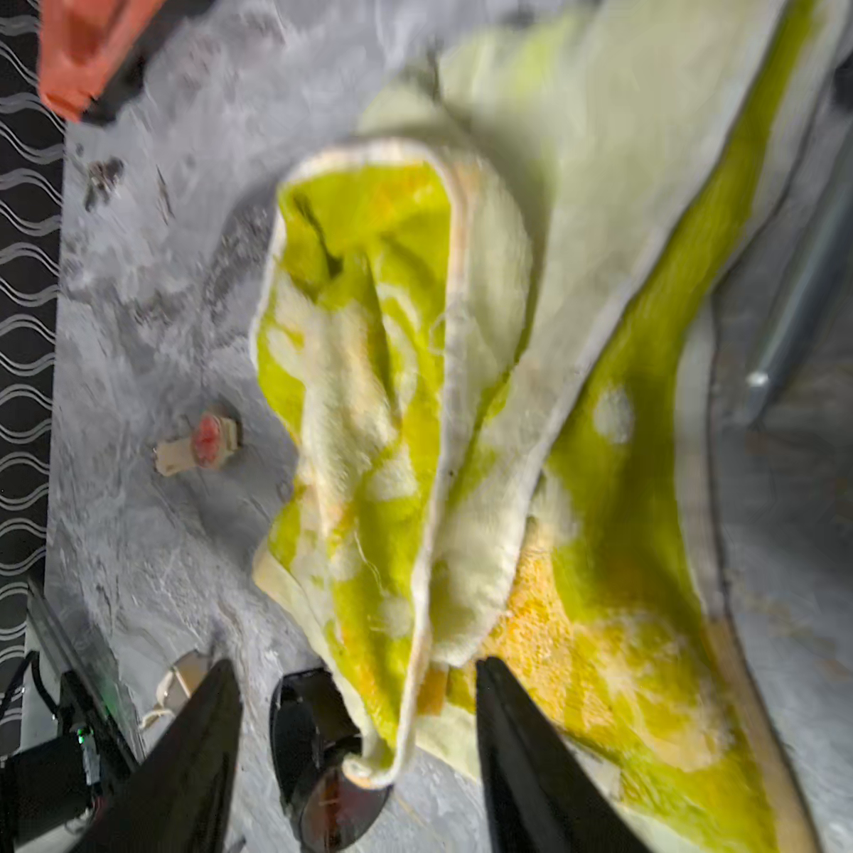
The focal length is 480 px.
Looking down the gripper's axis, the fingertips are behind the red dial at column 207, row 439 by 0.181 metres.
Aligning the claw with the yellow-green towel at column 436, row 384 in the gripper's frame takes 0.023 metres right and 0.028 metres up.
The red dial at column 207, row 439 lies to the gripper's left.
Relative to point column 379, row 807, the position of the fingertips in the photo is higher.
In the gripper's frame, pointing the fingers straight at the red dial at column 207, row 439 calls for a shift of 0.091 metres left and 0.048 metres down.
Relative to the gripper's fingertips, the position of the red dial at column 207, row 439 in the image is higher.
